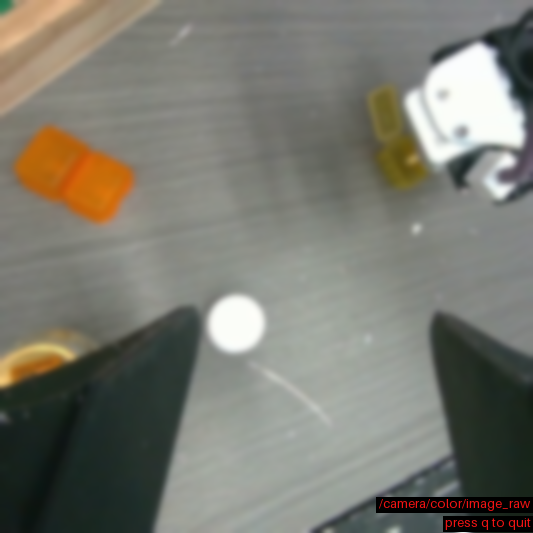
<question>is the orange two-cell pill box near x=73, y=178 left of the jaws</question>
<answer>yes</answer>
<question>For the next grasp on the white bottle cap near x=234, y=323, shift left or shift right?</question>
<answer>left</answer>
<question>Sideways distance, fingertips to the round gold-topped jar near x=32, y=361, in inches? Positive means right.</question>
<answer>-4.6</answer>
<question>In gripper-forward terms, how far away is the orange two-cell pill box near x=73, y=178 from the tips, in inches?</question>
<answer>4.8</answer>
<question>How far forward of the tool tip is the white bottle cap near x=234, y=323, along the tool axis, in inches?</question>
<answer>3.0</answer>
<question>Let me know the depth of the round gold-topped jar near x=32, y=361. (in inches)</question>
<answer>7.0</answer>
